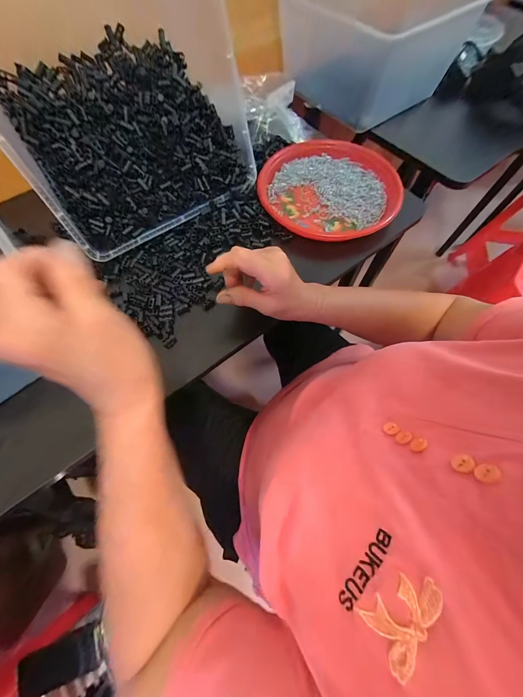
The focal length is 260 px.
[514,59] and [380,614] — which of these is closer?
[380,614]

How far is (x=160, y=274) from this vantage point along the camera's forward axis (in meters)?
0.387

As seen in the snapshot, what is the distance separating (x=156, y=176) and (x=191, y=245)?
4.23 inches

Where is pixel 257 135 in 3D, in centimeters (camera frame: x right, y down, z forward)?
(-0.8, -39.6, 47.4)

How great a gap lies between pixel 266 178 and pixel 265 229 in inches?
4.83

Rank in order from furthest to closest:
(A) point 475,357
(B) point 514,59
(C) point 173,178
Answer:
(B) point 514,59, (C) point 173,178, (A) point 475,357

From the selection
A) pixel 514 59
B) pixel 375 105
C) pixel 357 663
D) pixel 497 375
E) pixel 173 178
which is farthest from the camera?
pixel 375 105

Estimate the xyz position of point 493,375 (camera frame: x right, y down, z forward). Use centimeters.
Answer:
(17.8, 2.1, 19.5)

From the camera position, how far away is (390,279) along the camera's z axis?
1.493 metres

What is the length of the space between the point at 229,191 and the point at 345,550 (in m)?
0.473

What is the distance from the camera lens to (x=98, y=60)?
353 millimetres

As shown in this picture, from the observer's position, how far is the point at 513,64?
0.545 m

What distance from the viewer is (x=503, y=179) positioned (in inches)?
39.75

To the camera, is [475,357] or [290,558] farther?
[475,357]

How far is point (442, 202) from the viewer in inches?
44.55

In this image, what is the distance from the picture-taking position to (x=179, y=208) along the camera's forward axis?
0.401m

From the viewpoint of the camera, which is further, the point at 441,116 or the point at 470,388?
the point at 441,116

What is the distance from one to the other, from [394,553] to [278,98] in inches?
25.43

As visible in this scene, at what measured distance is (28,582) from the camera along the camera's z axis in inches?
28.38

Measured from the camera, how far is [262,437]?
13.80 inches

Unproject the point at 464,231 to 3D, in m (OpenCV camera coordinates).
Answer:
(0.972, -0.560, 1.221)

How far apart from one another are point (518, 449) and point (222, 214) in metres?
0.438

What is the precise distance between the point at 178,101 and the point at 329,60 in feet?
1.289
